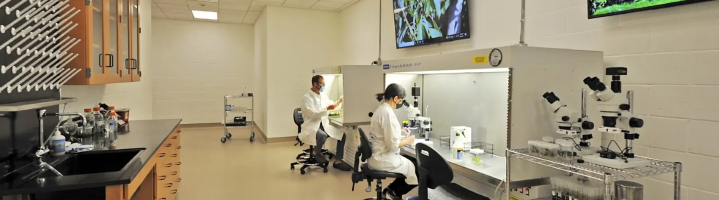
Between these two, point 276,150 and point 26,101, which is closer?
point 26,101

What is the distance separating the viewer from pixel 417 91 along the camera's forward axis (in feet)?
11.4

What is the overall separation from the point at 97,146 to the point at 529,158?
8.37ft

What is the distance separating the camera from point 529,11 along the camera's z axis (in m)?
2.76

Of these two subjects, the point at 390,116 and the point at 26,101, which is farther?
the point at 390,116

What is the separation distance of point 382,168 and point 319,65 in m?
4.00

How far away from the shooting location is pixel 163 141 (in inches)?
105

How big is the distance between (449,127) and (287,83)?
152 inches

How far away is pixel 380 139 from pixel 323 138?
5.40 feet

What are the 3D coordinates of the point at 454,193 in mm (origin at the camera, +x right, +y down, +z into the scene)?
(633, 619, 2490)

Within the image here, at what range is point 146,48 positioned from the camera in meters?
5.21

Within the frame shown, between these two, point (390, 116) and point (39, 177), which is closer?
point (39, 177)

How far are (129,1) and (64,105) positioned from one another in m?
1.14

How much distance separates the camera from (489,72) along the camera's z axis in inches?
108

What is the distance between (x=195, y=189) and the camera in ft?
12.8

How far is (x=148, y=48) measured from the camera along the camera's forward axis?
546cm

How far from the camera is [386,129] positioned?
287 centimetres

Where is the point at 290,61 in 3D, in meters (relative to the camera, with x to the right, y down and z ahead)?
(-1.19, -0.66, 6.49)

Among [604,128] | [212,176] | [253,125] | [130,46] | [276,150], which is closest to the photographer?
[604,128]

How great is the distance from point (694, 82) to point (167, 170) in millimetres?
3416

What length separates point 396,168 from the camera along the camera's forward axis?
290 centimetres

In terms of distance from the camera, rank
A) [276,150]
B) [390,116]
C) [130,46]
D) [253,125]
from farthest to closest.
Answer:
[253,125] → [276,150] → [130,46] → [390,116]

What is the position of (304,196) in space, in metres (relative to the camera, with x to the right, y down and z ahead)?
(-0.54, 0.95, 3.70)
